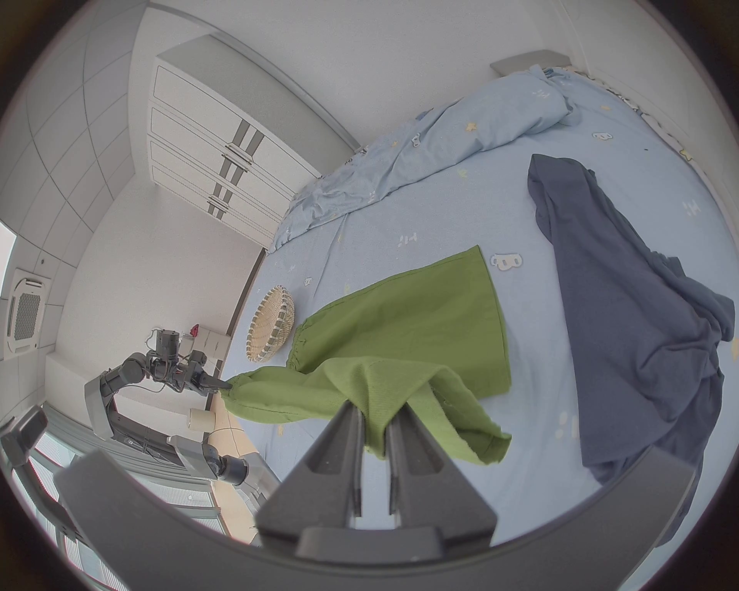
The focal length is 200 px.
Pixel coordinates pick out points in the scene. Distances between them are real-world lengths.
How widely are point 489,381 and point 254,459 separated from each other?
2.259 ft

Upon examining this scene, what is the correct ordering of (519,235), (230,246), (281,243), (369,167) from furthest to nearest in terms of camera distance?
(230,246) → (281,243) → (369,167) → (519,235)

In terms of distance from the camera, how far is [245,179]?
1325 mm

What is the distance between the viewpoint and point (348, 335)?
41.4cm

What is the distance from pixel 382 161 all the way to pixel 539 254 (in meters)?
0.593

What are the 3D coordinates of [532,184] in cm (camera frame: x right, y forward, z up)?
(30.1, 27.1, 20.5)

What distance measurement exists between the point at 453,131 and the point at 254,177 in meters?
1.512

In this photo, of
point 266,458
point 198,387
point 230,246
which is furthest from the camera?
point 230,246

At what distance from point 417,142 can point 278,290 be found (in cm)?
68.1

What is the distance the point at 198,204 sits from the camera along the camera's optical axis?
170.4 cm

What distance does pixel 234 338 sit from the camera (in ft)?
3.665

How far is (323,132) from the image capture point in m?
1.227

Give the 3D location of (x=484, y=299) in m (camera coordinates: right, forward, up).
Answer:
(0.178, 0.281, -0.006)

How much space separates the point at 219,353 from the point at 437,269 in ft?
11.824

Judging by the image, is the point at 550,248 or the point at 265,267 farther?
the point at 265,267

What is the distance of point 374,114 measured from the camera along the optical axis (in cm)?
113.9

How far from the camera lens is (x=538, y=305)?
227 millimetres

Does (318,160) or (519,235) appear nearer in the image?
(519,235)

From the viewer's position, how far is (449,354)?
0.903 ft

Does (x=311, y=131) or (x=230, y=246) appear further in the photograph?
(x=230, y=246)

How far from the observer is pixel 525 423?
0.180 metres

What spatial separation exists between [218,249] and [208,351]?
1631 millimetres

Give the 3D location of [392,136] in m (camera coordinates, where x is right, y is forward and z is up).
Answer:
(0.092, 0.642, 0.616)
